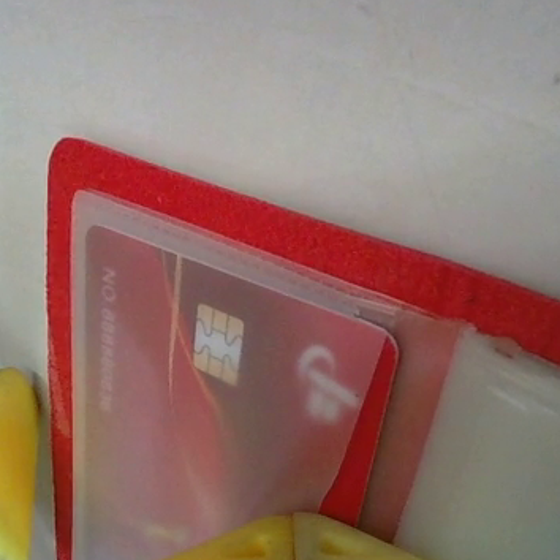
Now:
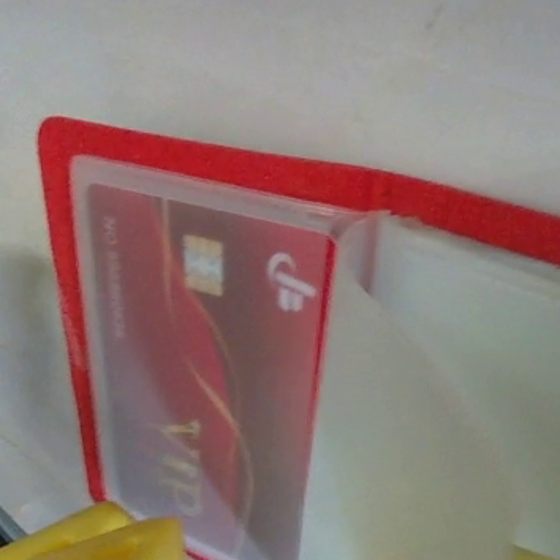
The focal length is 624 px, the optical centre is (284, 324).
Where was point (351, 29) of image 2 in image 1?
[433, 73]
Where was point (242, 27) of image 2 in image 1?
[264, 54]
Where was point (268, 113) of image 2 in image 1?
[292, 171]
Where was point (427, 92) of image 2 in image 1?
[543, 170]
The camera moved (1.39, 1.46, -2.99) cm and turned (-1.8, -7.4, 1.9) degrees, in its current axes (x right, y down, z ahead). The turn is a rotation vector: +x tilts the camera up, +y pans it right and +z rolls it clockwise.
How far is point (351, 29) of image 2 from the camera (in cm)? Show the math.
Same point in image 1: (433, 73)
Lens distortion: small
With the camera's turn undone = (433, 73) rotated by (1.8, 7.4, -1.9) degrees = (515, 33)
Parallax in x = 515 - 351 = 164 px
Pixels from centre = 515 - 284 = 231 px
Depth = (focal length * move right - pixels from centre * move ahead) / parallax = (624 * 1.39 - 231 * (-2.99)) / 164 = (867.36 - (-690.69)) / 164 = 1558.05 / 164 = 9.5 cm
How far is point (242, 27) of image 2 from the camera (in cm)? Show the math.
Same point in image 1: (264, 54)
Lens distortion: small
With the camera's turn undone = (264, 54) rotated by (1.8, 7.4, -1.9) degrees = (336, 29)
Parallax in x = 336 - 242 = 94 px
Pixels from centre = 336 - 284 = 52 px
Depth = (focal length * move right - pixels from centre * move ahead) / parallax = (624 * 1.39 - 52 * (-2.99)) / 94 = (867.36 - (-155.48)) / 94 = 1022.84 / 94 = 10.9 cm
